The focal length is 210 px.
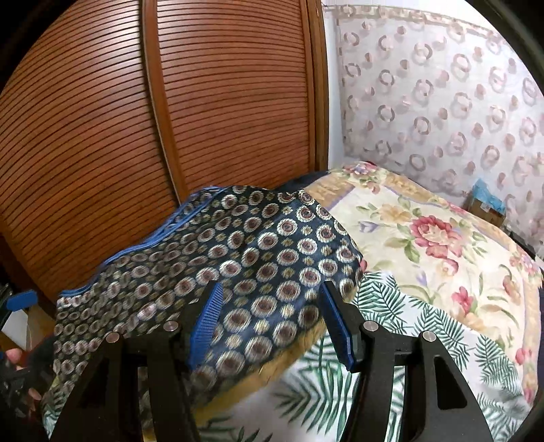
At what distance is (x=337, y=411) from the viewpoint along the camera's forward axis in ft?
0.420
